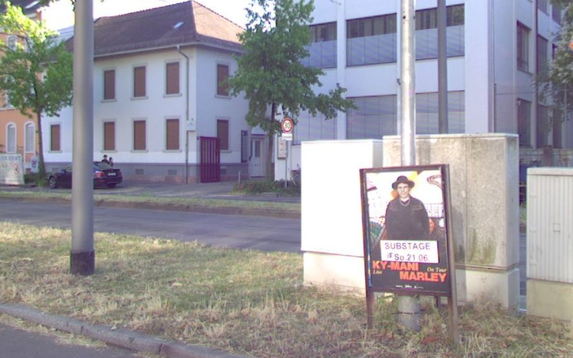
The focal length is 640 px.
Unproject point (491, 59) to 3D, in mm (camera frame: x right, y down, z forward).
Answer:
(8784, -4984, 27628)

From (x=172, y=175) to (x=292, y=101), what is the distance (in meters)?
13.8

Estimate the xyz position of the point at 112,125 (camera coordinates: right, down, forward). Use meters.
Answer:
(-11.07, -3.33, 40.73)

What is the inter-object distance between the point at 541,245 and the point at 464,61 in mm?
24045

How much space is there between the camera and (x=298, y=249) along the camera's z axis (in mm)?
11249

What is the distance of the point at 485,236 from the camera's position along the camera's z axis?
536 centimetres

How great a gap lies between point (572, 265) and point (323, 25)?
24249mm

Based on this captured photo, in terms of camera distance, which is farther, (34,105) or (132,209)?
(34,105)

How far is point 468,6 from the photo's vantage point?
2764 cm

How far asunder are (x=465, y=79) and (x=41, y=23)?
102 ft

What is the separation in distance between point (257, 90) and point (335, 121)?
7.42 metres

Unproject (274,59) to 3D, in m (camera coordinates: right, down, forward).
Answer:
(-0.52, -4.79, 26.27)

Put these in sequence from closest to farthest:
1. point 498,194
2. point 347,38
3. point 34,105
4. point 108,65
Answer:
point 498,194 < point 347,38 < point 34,105 < point 108,65

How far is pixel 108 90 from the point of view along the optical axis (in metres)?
40.9

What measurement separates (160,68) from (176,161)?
5586mm

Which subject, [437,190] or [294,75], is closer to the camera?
[437,190]

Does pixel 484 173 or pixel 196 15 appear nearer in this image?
pixel 484 173

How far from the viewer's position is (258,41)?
84.4ft

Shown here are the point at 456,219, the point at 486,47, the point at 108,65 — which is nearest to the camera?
the point at 456,219

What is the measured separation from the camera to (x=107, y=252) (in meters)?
8.97

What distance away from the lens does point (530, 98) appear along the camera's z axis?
109ft

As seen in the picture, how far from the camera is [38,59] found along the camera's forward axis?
36.9 meters

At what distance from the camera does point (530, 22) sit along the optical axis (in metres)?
33.3
